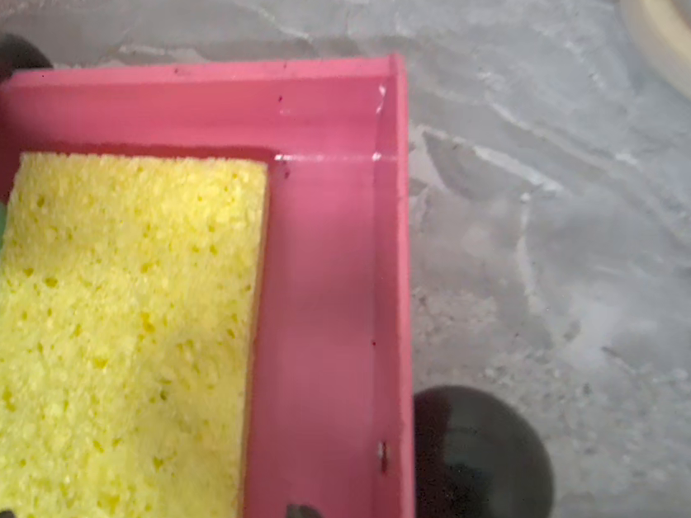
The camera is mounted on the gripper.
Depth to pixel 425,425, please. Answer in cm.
13.0

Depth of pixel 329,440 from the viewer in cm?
15.1

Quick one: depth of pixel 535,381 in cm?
16.2

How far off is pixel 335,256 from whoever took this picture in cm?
16.3

